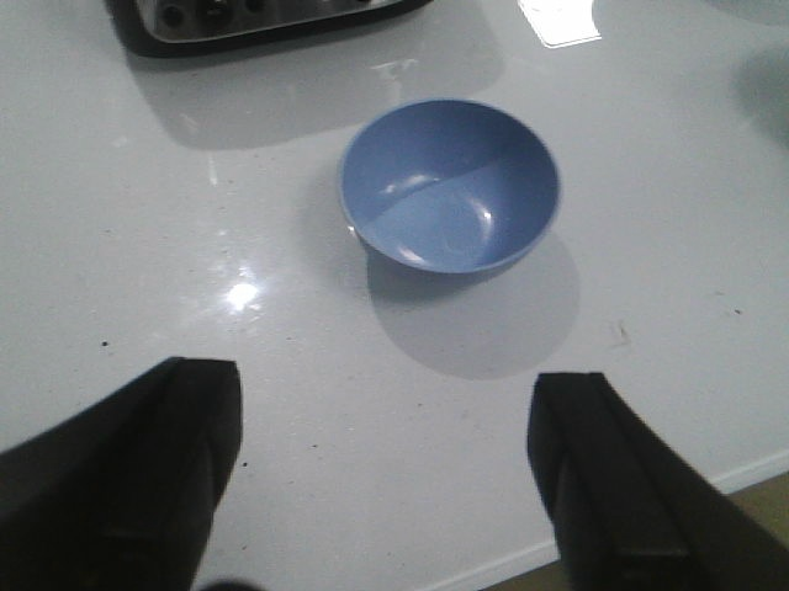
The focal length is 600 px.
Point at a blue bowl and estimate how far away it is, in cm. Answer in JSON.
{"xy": [450, 184], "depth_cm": 42.4}
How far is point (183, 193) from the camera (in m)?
0.43
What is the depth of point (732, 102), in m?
0.47
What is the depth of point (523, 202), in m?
0.39
